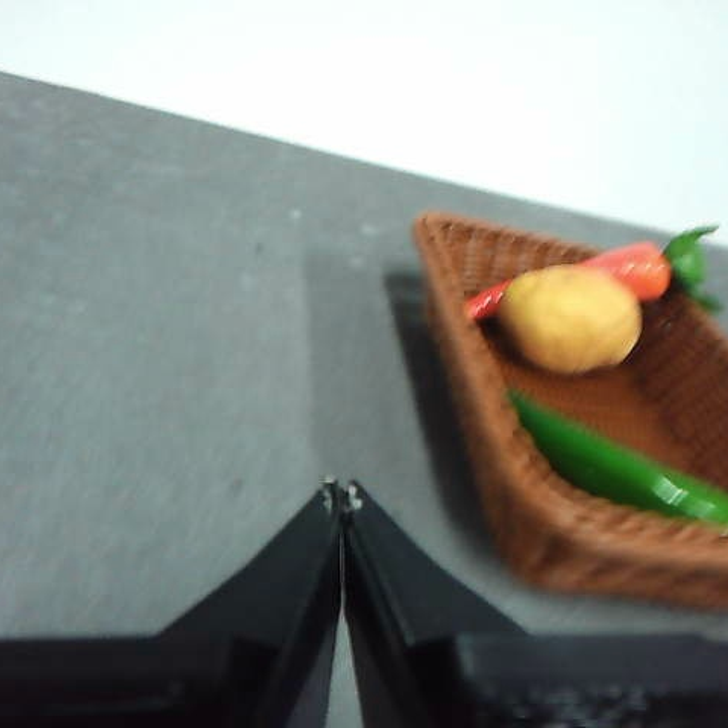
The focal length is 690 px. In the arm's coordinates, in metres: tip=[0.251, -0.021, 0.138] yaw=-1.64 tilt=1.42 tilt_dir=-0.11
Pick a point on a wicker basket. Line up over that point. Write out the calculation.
Wicker basket: pixel (558, 537)
Where the gripper would land: below the image
Gap right in the image ≈ 0.101 m
Gap up in the image ≈ 0.088 m
Image right, in the arm's axes = (cos(yaw), sin(yaw)) = (cos(-1.64), sin(-1.64)) = (-0.069, -0.998)
Image up, in the arm's axes = (-sin(yaw), cos(yaw)) = (0.998, -0.069)
Move = gap right * image right + gap up * image up = 0.101 * (-0.069, -0.998) + 0.088 * (0.998, -0.069) = (0.081, -0.107) m
Target = tip + move = (0.251, -0.021) + (0.081, -0.107) = (0.332, -0.128) m
Distance to move = sqrt(0.081^2 + (-0.107)^2) = 0.134 m
Lined up already (within 0.02 m)? 0.134 >= 0.02, so no
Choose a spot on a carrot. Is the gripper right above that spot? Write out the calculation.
Carrot: pixel (634, 272)
Where the gripper would land: below the image
Gap right in the image ≈ 0.212 m
Gap up in the image ≈ 0.332 m
Image right, in the arm's axes = (cos(yaw), sin(yaw)) = (cos(-1.64), sin(-1.64)) = (-0.069, -0.998)
Image up, in the arm's axes = (-sin(yaw), cos(yaw)) = (0.998, -0.069)
Move = gap right * image right + gap up * image up = 0.212 * (-0.069, -0.998) + 0.332 * (0.998, -0.069) = (0.317, -0.234) m
Target = tip + move = (0.251, -0.021) + (0.317, -0.234) = (0.568, -0.255) m
Distance to move = sqrt(0.317^2 + (-0.234)^2) = 0.394 m
Lined up (within 0.02 m)? 0.394 >= 0.02, so no
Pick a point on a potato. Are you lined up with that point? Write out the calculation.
Potato: pixel (572, 317)
Where the gripper would land: below the image
Gap right in the image ≈ 0.155 m
Gap up in the image ≈ 0.267 m
Image right, in the arm's axes = (cos(yaw), sin(yaw)) = (cos(-1.64), sin(-1.64)) = (-0.069, -0.998)
Image up, in the arm's axes = (-sin(yaw), cos(yaw)) = (0.998, -0.069)
Move = gap right * image right + gap up * image up = 0.155 * (-0.069, -0.998) + 0.267 * (0.998, -0.069) = (0.256, -0.173) m
Target = tip + move = (0.251, -0.021) + (0.256, -0.173) = (0.507, -0.194) m
Distance to move = sqrt(0.256^2 + (-0.173)^2) = 0.309 m
Lined up (within 0.02 m)? 0.309 >= 0.02, so no
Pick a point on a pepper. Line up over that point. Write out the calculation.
Pepper: pixel (634, 472)
Where the gripper would land: below the image
Gap right in the image ≈ 0.161 m
Gap up in the image ≈ 0.152 m
Image right, in the arm's axes = (cos(yaw), sin(yaw)) = (cos(-1.64), sin(-1.64)) = (-0.069, -0.998)
Image up, in the arm's axes = (-sin(yaw), cos(yaw)) = (0.998, -0.069)
Move = gap right * image right + gap up * image up = 0.161 * (-0.069, -0.998) + 0.152 * (0.998, -0.069) = (0.141, -0.171) m
Target = tip + move = (0.251, -0.021) + (0.141, -0.171) = (0.392, -0.192) m
Distance to move = sqrt(0.141^2 + (-0.171)^2) = 0.222 m
Lined up already (within 0.02 m)? 0.222 >= 0.02, so no
